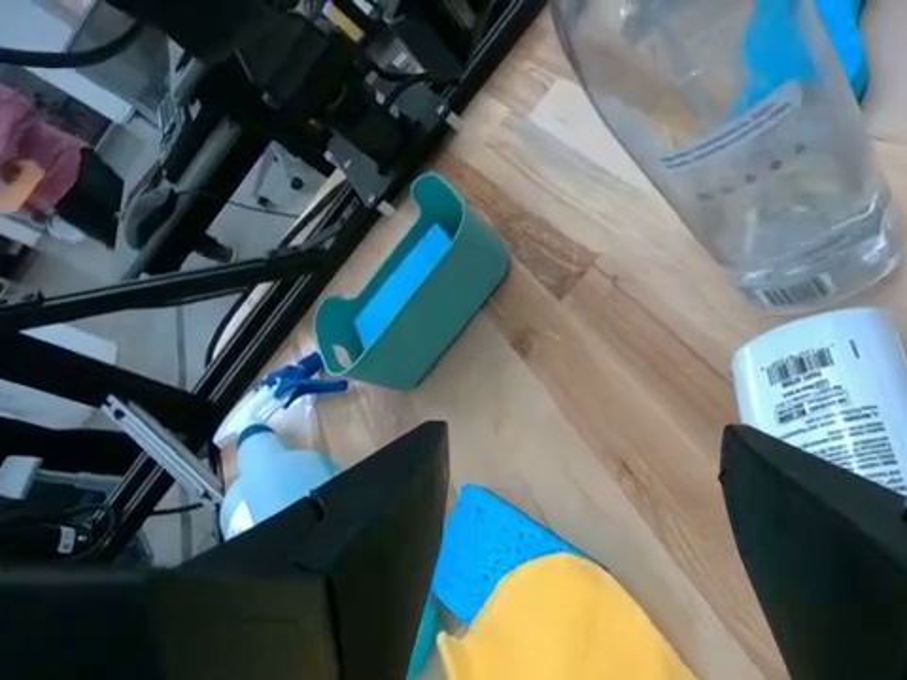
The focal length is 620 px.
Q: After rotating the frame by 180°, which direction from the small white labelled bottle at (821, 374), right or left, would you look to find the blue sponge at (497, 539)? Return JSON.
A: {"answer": "right"}
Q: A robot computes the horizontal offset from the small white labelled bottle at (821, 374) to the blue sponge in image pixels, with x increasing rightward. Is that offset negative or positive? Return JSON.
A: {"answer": "negative"}
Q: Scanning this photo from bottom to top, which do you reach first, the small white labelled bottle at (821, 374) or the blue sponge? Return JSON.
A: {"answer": "the blue sponge"}
